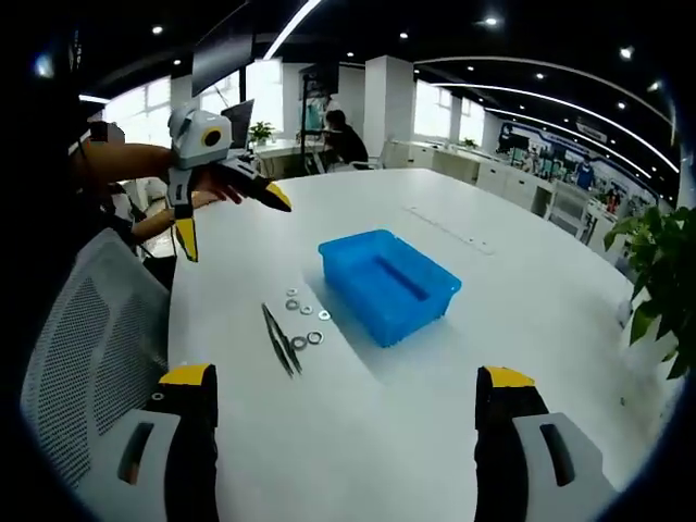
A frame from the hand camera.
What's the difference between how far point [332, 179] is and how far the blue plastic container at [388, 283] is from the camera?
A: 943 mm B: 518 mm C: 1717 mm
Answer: B
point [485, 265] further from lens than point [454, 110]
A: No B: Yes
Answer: A
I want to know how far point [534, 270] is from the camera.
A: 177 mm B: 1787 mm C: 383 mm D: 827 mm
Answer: C
